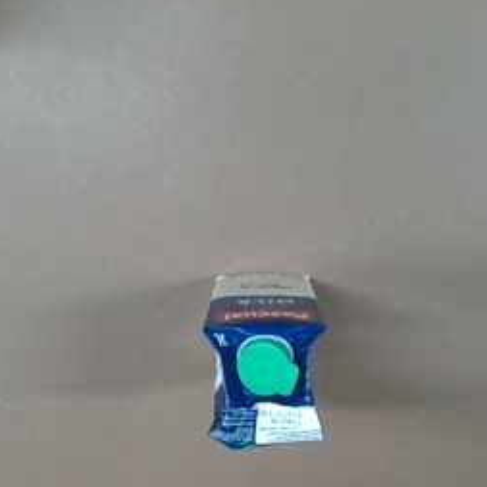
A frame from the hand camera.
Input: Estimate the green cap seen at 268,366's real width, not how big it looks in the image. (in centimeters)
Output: around 3.3 cm
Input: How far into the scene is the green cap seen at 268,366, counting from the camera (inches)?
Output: around 16.5 in
